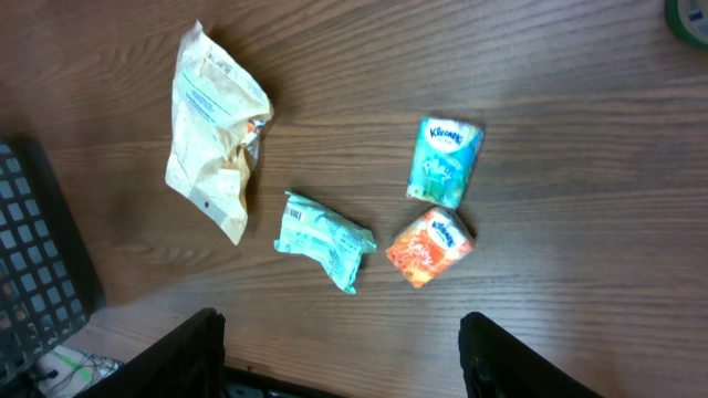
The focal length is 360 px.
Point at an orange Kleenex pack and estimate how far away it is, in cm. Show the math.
Location: (434, 243)
Endpoints: (398, 269), (461, 222)
Apparent size = √((461 - 398)² + (269 - 222)²) = 79 px
Actual size ≈ 7.9 cm
Distance = focal length · actual size / apparent size = 360 · 7.9 / 79 = 36.0 cm
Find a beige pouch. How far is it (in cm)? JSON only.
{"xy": [222, 111], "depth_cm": 35.0}
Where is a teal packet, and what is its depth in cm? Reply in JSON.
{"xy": [321, 236], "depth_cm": 39.1}
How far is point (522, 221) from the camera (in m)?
0.32
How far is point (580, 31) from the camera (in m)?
0.27
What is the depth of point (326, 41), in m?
0.35
